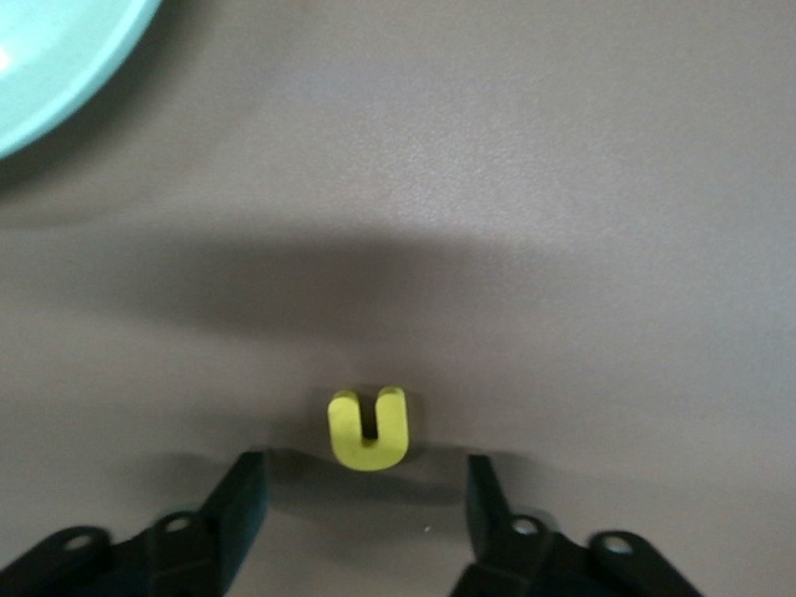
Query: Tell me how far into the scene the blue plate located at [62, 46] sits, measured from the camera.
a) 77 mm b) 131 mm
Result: b)
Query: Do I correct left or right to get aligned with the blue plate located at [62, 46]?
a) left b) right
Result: a)
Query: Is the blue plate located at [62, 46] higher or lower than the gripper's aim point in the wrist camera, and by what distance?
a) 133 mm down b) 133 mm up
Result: b)
